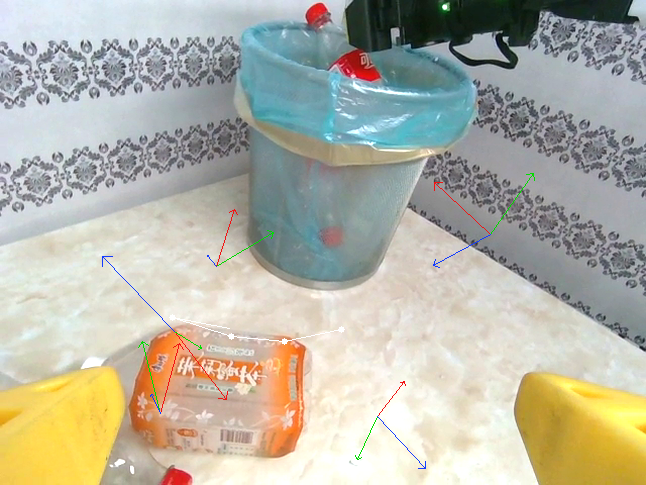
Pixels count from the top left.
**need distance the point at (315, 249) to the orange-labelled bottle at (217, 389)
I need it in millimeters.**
227 millimetres

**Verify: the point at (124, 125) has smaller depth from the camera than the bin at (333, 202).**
Nope

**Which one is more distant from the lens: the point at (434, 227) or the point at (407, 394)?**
The point at (434, 227)

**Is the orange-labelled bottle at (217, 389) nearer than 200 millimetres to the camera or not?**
Nope

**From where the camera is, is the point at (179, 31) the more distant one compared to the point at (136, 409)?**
Yep

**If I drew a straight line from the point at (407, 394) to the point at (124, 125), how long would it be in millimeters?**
518 millimetres

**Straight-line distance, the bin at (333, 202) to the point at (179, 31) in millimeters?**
338 millimetres

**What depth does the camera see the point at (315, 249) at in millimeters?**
504 millimetres

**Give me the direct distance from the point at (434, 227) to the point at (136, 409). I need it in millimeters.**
572 millimetres

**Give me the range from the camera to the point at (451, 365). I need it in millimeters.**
486 millimetres

